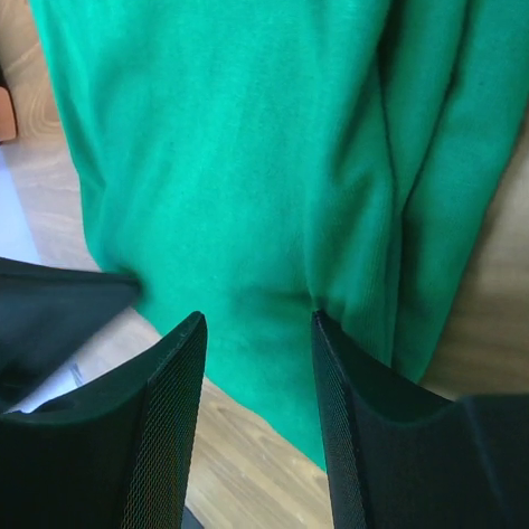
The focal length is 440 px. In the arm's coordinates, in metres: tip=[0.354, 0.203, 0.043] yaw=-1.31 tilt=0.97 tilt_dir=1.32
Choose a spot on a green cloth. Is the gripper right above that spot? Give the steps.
Green cloth: at (290, 154)
Where the gripper would land: (292, 304)
Error right in the image ≈ -0.001 m
Error up in the image ≈ 0.053 m
Image right, in the arm's axes = (cos(yaw), sin(yaw)) = (cos(-1.31), sin(-1.31)) = (0.258, -0.966)
Image up, in the arm's axes = (-sin(yaw), cos(yaw)) = (0.966, 0.258)
Move = error right × image right + error up × image up = -0.001 × (0.258, -0.966) + 0.053 × (0.966, 0.258) = (0.051, 0.015) m
New position = tip + move = (0.354, 0.203) + (0.051, 0.015) = (0.405, 0.218) m
Distance to move = √(0.051² + 0.015²) = 0.053 m
Lined up (within 0.02 m)? 0.053 ≥ 0.02, so no
